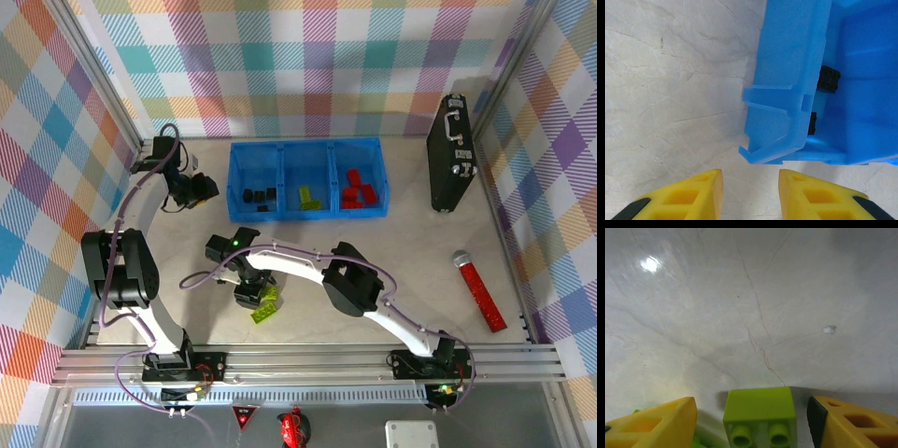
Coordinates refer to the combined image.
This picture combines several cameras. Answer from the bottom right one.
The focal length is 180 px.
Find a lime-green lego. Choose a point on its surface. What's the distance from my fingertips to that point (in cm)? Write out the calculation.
Where the fingertips would meet: pixel (752, 406), depth ≈ 9.3 cm
Lime-green lego: pixel (760, 404), depth ≈ 8.2 cm
Forward = object depth − fingertip depth = 8.2 − 9.3 = -1.1 cm
Right of the fingertips ≈ 0.3 cm
Down from the fingertips ≈ -0.5 cm
Straight-line distance = √(forward² + right² + down²) = √((-1.1)² + 0.3² + (-0.5)²) = 1.2 cm
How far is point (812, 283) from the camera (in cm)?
6.8
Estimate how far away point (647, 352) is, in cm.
8.6
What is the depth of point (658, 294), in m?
0.07
